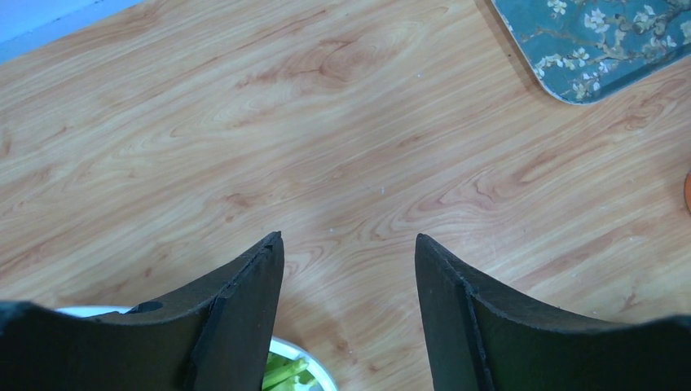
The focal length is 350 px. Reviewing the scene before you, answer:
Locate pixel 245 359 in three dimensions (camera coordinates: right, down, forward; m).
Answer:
(-0.028, 0.043, 0.093)

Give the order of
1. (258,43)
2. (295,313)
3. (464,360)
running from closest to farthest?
(464,360) < (295,313) < (258,43)

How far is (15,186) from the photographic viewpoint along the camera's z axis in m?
0.355

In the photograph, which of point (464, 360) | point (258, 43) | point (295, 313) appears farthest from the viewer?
point (258, 43)

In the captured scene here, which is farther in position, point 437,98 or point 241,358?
point 437,98

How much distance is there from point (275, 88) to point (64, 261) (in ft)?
0.897

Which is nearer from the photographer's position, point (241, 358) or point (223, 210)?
point (241, 358)

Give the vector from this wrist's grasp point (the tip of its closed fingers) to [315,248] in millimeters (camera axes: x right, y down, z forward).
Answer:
(-34, 31, 199)

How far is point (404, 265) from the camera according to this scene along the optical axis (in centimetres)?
34.7

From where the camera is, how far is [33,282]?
0.346 metres

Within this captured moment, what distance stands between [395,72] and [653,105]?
0.269 m

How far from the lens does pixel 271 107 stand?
36.1 cm

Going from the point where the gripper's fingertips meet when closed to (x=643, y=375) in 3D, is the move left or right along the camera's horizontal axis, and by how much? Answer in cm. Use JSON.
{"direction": "right", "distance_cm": 3.4}

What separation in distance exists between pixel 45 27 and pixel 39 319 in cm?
49.4

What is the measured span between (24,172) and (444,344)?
44.7 centimetres

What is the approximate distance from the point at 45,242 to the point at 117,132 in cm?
13.1

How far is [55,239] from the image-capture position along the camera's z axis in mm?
350

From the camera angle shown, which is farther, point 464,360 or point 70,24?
point 70,24

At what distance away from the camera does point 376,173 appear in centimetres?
35.5

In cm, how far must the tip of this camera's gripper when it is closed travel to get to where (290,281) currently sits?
21.4

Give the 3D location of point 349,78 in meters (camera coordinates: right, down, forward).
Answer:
(-0.003, -0.124, 0.363)

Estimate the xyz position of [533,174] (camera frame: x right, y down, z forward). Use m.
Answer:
(0.183, -0.024, 0.354)

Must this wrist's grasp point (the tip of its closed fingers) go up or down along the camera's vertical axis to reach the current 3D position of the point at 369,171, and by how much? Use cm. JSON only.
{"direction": "up", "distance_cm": 4.5}

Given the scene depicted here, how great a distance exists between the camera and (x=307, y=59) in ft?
1.198

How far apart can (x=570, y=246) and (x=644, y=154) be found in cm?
12.3

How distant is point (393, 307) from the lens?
1.125 ft

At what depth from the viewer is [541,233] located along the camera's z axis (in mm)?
349
